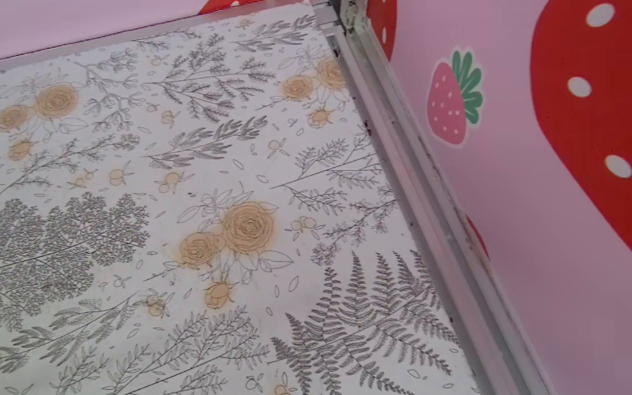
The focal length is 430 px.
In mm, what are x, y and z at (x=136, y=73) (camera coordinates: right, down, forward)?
(-171, -108, 414)

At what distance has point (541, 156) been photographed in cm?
28.7

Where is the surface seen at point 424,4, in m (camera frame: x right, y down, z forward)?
(0.087, -0.146, 0.393)

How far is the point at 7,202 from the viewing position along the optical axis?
1.099 ft

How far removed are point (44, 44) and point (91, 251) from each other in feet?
0.844

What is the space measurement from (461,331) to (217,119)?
0.839 ft

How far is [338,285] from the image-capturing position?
1.018 ft

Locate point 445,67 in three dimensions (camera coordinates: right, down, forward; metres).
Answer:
(0.102, -0.096, 0.379)

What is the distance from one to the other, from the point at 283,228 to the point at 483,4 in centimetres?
19.5

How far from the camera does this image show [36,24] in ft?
1.427

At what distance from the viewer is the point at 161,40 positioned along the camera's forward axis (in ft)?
1.437

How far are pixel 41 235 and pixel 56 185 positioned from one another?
4.4cm

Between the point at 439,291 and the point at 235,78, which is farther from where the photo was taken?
the point at 235,78

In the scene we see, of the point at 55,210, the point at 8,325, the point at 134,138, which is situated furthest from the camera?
the point at 134,138

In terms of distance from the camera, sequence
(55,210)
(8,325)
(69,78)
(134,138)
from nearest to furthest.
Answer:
(8,325) → (55,210) → (134,138) → (69,78)

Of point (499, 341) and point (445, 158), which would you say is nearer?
point (499, 341)

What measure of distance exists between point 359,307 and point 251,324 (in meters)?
0.077

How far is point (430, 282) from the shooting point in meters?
0.315

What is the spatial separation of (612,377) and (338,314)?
0.165 metres

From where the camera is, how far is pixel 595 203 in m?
0.251

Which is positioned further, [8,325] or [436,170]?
[436,170]

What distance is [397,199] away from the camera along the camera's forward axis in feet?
1.156

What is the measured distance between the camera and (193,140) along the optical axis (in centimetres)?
37.5
